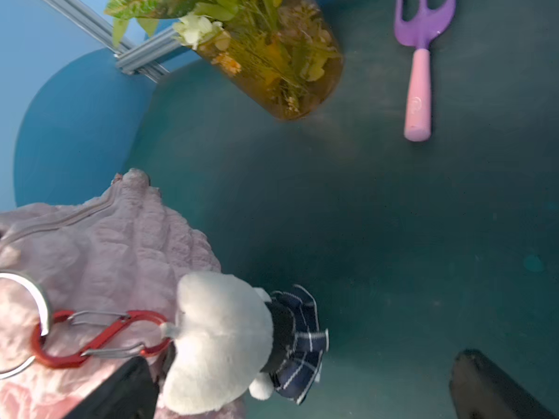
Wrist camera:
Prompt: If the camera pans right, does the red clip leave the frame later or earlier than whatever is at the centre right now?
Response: earlier

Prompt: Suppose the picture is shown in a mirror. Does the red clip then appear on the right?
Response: yes

